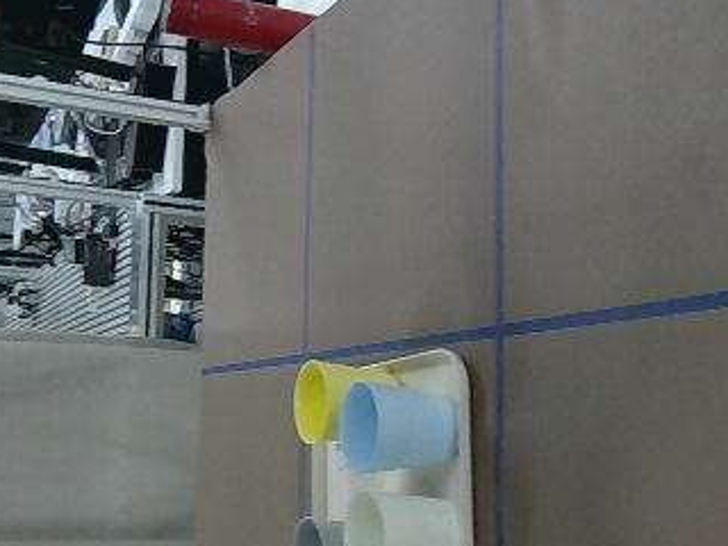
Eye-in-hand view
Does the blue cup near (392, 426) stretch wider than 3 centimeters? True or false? true
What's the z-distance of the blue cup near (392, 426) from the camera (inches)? 33.0 inches
